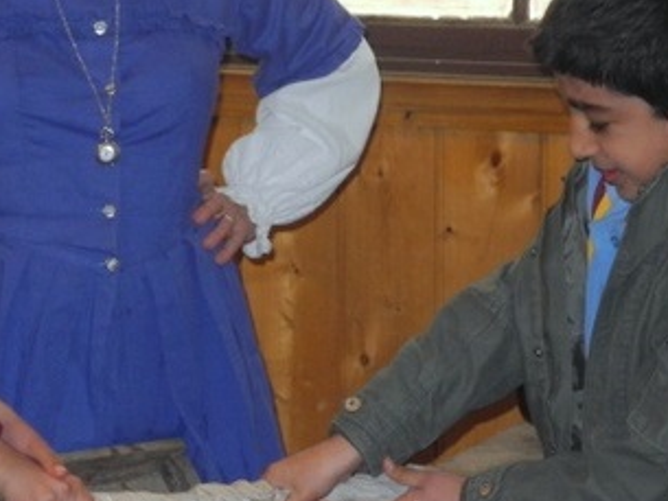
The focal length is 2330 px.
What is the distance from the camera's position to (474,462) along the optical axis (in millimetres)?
3061

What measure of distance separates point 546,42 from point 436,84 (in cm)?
119

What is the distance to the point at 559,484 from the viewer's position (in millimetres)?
2466

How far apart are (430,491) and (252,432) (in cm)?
46

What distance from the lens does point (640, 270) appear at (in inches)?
97.7

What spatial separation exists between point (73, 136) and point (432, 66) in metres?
0.93

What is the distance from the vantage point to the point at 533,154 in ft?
11.9

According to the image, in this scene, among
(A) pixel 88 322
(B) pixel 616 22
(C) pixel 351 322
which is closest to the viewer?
(B) pixel 616 22

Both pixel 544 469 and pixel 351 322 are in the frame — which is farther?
pixel 351 322

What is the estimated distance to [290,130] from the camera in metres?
3.26

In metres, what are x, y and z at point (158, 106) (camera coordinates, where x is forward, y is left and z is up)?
(2.98, 0.22, 0.19)

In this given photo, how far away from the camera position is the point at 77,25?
9.66 feet

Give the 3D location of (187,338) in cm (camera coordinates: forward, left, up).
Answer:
(299, 19, -11)

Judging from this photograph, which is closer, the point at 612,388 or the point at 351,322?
the point at 612,388

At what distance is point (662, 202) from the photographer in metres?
2.46

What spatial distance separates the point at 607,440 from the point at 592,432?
0.06 metres

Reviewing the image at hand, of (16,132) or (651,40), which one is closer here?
(651,40)

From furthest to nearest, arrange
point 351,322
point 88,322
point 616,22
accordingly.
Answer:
point 351,322 > point 88,322 > point 616,22

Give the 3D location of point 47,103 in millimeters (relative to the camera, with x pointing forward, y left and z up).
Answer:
(2916, 361, 185)

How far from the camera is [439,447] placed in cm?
381

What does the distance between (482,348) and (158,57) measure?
60 centimetres

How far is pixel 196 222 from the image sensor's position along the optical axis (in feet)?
10.1

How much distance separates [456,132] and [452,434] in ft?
1.61
